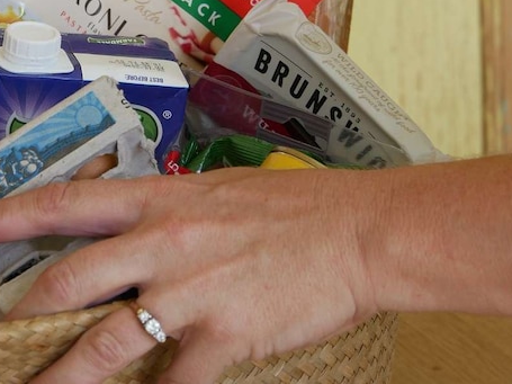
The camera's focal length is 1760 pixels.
Q: How far is the surface at (215, 51) located from the milk carton located at (59, 73), in millimetres? Format: JSON
A: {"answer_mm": 177}
Q: What's the length of the vector from the surface at (476, 228) to the green packet located at (226, 153), in millimetres? Format: JSON
A: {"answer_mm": 199}
Q: Depth to the milk carton located at (59, 73), please. In millimetres, please. Format: JSON
A: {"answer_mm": 913}
Q: How far is the green packet located at (226, 153) from me, looking through this camera, in millimetres? Format: JSON
A: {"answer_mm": 981}
Q: Is the surface at (215, 51) farther from the camera than the surface at (113, 113), or is it the other way around? Format: JSON
A: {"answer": "surface at (215, 51)"}
Q: How far from the camera would you say the surface at (133, 83) is, in millimetres? Format: JSON
A: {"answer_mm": 929}
